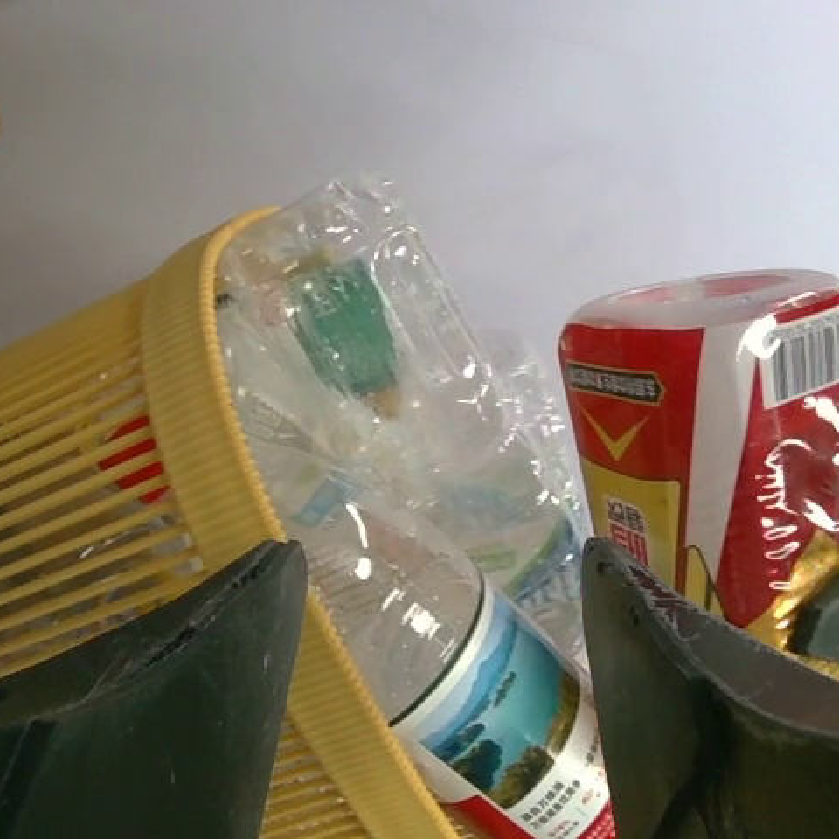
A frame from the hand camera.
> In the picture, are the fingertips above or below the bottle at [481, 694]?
Above
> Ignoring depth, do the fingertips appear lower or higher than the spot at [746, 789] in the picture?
Higher
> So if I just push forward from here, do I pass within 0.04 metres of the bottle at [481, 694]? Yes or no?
No
